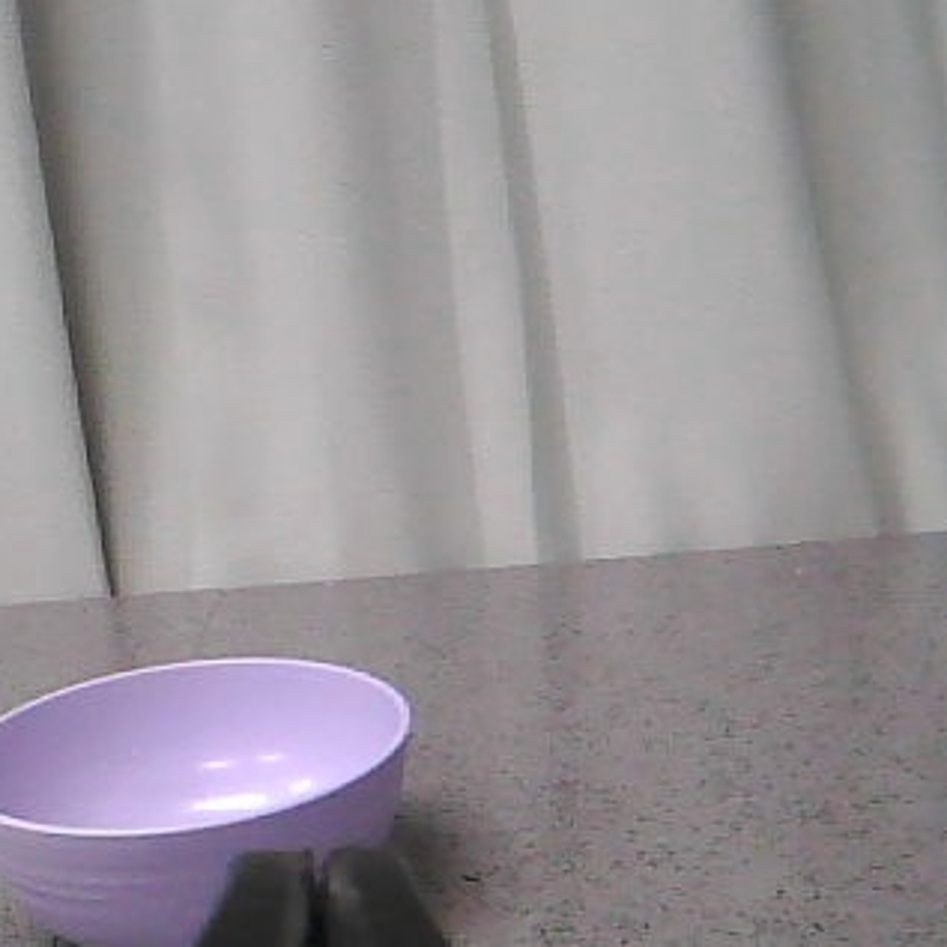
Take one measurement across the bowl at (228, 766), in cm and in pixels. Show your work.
Actual size ≈ 12.9 cm
Edges: (4, 879), (388, 687)
Size in pixels = √((388 - 4)² + (879 - 687)²) = 429 px
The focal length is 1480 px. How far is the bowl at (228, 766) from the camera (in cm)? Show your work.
Distance from the camera = focal length · actual size / size in pixels = 1480 · 12.9 / 429 = 44.5 cm
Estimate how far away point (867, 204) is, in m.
0.761
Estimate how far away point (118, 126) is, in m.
0.779
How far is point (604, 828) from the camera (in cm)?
47.7
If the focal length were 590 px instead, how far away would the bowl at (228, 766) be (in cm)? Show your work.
Distance from the camera = focal length · actual size / size in pixels = 590 · 12.9 / 429 = 17.7 cm
